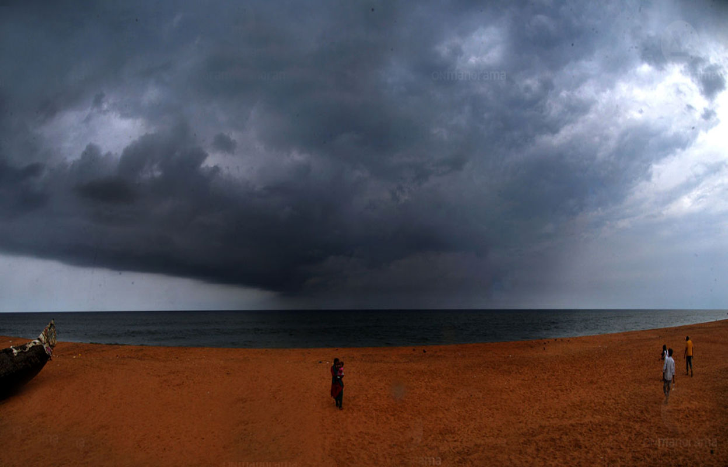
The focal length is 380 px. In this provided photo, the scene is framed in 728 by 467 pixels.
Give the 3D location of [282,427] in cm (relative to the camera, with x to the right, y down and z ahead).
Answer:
(-278, 661, 1288)

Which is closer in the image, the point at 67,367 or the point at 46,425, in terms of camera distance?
the point at 46,425

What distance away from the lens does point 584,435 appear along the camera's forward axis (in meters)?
11.3

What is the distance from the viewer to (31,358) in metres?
15.8

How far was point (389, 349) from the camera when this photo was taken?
33.3 m

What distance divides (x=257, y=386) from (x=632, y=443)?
1424cm

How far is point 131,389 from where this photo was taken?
16391 millimetres

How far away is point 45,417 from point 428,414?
13.8 m

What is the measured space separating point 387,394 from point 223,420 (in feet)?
21.9

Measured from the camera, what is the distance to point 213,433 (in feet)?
40.9

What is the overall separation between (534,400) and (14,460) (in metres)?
17.3

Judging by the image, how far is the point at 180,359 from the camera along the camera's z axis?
2541cm

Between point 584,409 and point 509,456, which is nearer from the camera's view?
point 509,456

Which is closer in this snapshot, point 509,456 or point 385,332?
point 509,456

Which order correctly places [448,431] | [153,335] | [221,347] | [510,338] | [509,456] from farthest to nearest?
1. [153,335]
2. [510,338]
3. [221,347]
4. [448,431]
5. [509,456]

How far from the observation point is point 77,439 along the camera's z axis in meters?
12.1

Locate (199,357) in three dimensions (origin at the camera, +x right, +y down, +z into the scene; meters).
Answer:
(-11.59, 8.73, 26.61)

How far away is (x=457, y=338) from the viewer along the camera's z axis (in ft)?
181

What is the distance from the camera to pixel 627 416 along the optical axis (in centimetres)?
1268

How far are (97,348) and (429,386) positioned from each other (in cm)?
2955

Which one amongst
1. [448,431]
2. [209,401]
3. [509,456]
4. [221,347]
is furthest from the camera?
[221,347]

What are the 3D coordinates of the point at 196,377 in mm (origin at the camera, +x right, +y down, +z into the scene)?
(-8322, 7177, 18781)

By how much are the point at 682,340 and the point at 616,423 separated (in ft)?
92.8
